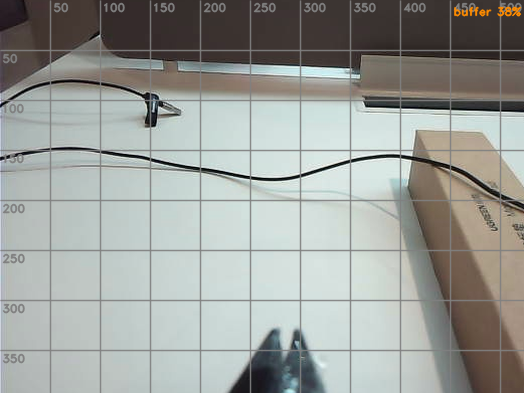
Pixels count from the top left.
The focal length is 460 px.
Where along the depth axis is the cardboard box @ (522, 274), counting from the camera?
0.265 m
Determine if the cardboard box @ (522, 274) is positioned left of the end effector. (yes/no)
no
